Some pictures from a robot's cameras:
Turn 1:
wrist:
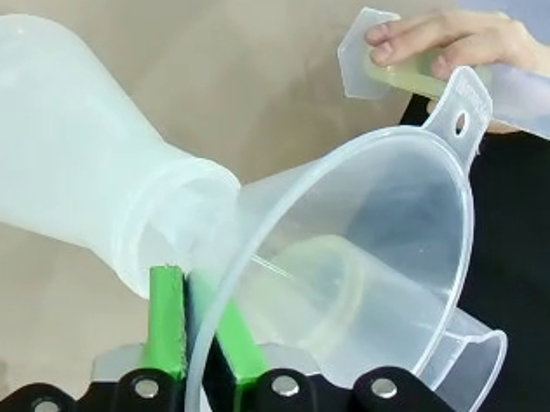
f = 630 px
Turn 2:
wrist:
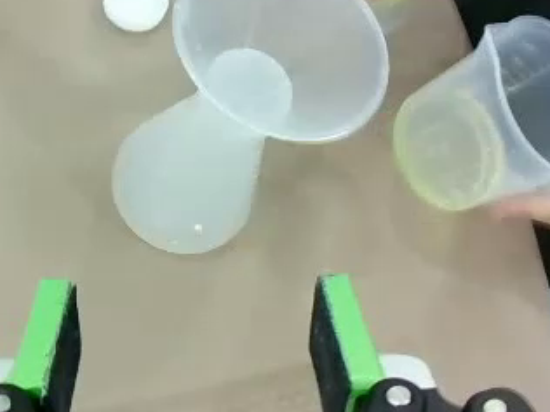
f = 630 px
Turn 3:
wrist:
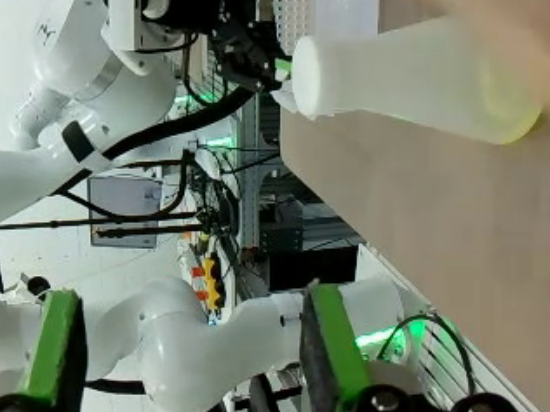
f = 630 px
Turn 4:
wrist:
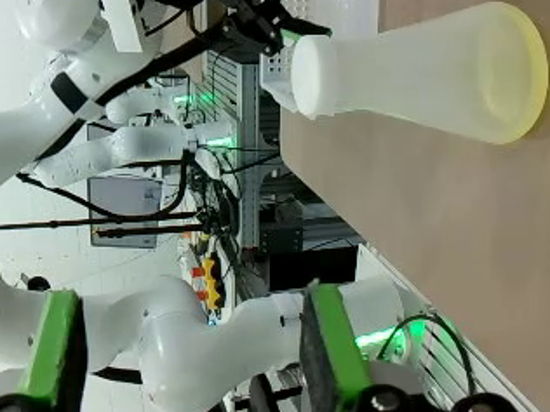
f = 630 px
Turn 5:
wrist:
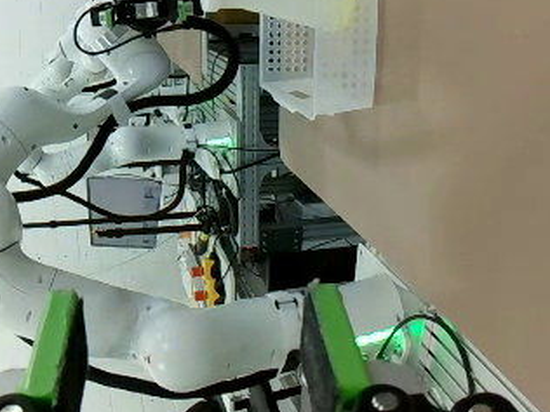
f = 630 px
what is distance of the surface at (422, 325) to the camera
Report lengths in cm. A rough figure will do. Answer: around 88 cm
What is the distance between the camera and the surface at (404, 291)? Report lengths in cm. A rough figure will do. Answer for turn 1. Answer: around 19 cm
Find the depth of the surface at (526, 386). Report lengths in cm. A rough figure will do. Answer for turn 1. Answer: around 43 cm
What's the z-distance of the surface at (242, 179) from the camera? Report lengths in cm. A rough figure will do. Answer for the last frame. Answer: around 194 cm
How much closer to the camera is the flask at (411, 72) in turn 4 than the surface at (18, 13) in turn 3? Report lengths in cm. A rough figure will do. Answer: 359 cm
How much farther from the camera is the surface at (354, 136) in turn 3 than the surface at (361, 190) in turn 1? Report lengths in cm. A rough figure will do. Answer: 56 cm
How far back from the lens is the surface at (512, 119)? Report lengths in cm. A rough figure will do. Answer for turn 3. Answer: around 41 cm
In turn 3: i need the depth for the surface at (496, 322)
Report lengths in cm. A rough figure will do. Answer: around 50 cm
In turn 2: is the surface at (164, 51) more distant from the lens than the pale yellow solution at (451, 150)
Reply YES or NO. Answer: YES
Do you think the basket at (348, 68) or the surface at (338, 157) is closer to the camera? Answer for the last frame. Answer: the basket at (348, 68)
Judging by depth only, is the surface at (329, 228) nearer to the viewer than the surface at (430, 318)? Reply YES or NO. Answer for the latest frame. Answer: NO
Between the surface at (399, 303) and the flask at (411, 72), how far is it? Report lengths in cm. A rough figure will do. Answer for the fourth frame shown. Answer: around 60 cm
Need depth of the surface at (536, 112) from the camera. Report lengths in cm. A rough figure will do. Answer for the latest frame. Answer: around 43 cm
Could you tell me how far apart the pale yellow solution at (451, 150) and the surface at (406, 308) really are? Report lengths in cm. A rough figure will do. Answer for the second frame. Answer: around 16 cm
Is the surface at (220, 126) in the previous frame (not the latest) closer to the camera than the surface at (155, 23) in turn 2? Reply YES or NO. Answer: NO
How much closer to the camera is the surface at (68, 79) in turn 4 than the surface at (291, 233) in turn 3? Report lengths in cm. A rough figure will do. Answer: 152 cm
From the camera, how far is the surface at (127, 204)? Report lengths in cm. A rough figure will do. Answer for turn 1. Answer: around 18 cm
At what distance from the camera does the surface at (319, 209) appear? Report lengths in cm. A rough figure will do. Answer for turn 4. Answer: around 228 cm
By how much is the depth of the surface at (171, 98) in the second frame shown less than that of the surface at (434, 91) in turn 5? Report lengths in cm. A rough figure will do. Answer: 8 cm
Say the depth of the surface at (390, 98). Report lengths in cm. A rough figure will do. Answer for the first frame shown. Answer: around 52 cm
